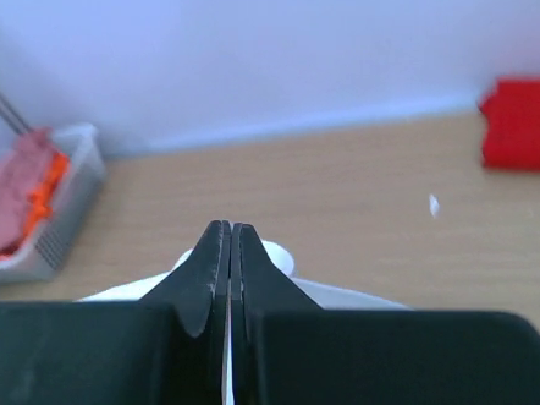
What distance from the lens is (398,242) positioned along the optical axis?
649 mm

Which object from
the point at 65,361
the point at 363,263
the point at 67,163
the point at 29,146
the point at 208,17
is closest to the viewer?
the point at 65,361

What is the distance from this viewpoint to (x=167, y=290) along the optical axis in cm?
8.8

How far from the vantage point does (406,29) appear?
0.706 m

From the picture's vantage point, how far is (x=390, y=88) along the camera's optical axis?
79.5cm

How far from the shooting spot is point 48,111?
1005 millimetres

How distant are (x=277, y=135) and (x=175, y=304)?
0.813 meters

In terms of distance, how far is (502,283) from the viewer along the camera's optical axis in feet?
1.867

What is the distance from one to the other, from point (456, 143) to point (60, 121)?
805mm

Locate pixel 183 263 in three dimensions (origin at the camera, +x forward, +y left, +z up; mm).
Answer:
(102, 18, -13)

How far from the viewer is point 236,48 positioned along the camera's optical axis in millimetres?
784

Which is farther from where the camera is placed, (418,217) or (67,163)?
(67,163)

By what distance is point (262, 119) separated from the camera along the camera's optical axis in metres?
0.905

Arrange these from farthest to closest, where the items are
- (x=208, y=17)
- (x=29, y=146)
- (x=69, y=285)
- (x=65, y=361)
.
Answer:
(x=29, y=146) → (x=69, y=285) → (x=208, y=17) → (x=65, y=361)

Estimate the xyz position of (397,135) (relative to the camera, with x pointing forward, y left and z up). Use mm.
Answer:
(777, -204, 109)

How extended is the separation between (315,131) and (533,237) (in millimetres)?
388

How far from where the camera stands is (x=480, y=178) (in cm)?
67.1

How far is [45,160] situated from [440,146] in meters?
0.702

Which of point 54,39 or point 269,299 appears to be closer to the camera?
point 269,299

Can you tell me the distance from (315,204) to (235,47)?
29.6 centimetres

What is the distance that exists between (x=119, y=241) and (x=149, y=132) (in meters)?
0.267

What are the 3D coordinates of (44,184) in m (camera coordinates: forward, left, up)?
(0.813, 0.396, 0.032)

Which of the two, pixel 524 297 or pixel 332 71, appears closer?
pixel 524 297
